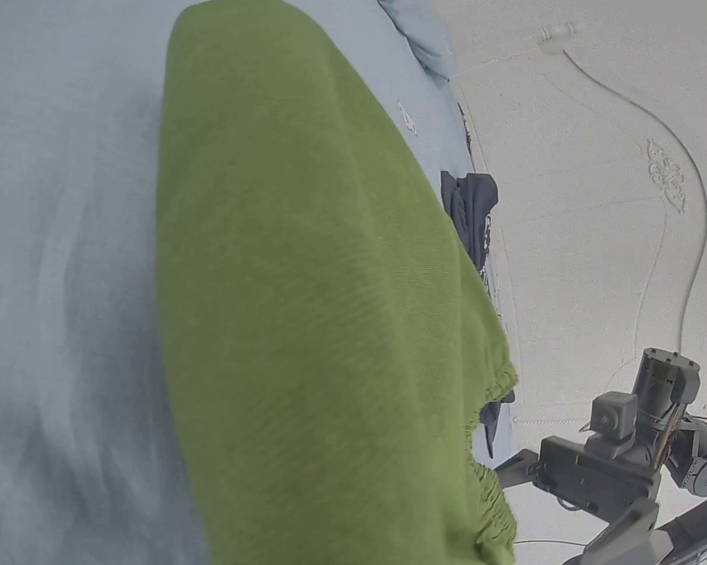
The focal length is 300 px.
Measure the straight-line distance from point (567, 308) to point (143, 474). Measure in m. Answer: approx 0.855 meters
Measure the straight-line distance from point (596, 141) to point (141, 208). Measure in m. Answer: approx 1.070 meters
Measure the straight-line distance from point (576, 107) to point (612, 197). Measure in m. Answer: approx 0.334 meters
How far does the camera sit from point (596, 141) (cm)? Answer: Roughly 71.4 centimeters.
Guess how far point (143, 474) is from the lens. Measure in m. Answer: Roughly 0.057 meters.
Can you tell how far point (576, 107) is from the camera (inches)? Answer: Looks like 30.2 inches.
